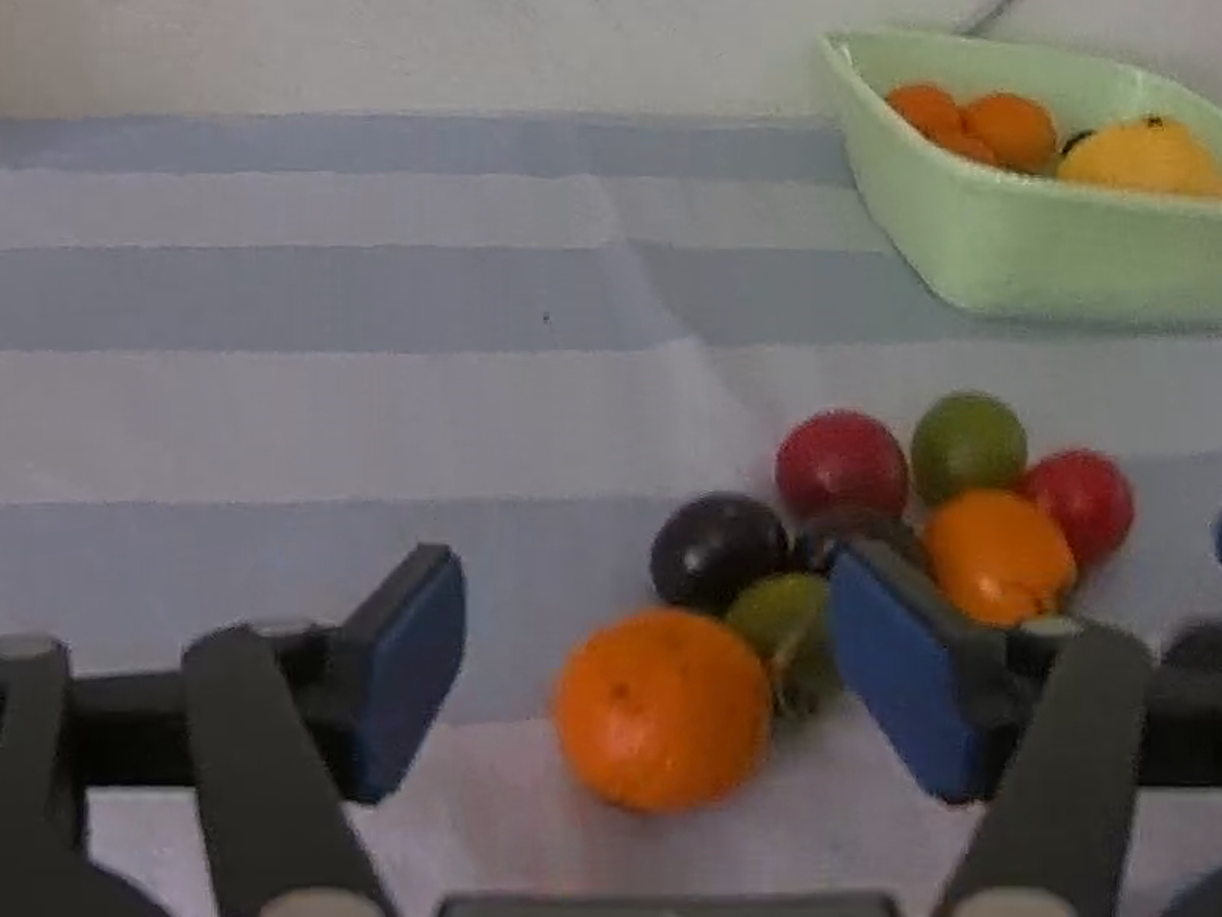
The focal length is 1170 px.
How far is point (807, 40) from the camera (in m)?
0.500
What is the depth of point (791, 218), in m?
0.412
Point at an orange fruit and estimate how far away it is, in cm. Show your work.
Pixel: (659, 712)
Edge pixels: (551, 710), (770, 710)
Size in the image = 770 - 551 = 219 px
Real size: about 3.6 cm
Depth = focal length * real size / size in the image = 1170 * 3.6 / 219 = 19.2 cm
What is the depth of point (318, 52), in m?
0.439
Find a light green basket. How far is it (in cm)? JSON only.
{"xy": [1000, 243], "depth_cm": 34.6}
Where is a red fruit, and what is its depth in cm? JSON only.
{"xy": [1079, 492], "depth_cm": 25.2}
